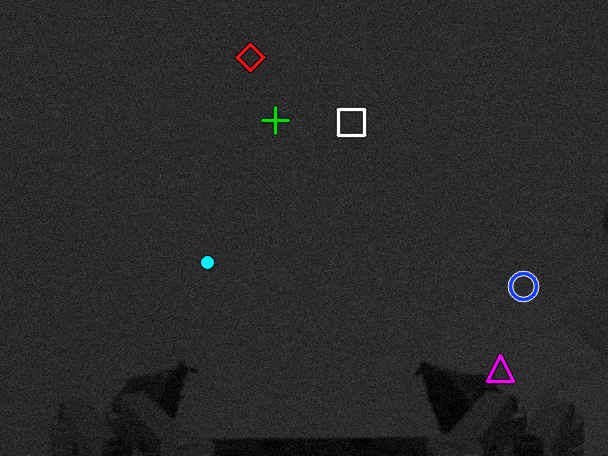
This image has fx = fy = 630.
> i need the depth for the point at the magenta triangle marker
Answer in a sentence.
Along the camera's viewing axis, the point at the magenta triangle marker is 62.2cm out.
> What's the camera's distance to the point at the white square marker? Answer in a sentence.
Looking through the camera, the point at the white square marker is about 59.0cm away.
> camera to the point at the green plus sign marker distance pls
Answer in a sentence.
Along the camera's viewing axis, the point at the green plus sign marker is 58.0cm out.
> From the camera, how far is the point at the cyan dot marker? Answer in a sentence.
The estimated depth of the point at the cyan dot marker from the camera is 58.0cm.
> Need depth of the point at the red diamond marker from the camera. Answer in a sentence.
The camera sees the point at the red diamond marker at a depth of 57.2cm.
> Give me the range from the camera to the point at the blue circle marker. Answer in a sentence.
The estimated depth of the point at the blue circle marker from the camera is 62.3cm.
